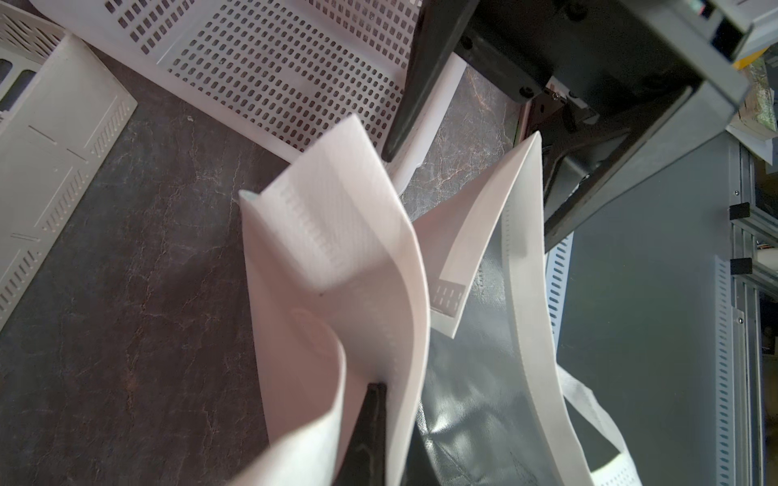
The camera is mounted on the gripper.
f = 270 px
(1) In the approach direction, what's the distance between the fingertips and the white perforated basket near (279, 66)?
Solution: About 35.3 cm
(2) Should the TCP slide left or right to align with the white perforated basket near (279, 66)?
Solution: Left
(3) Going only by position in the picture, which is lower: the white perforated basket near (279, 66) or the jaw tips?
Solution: The jaw tips
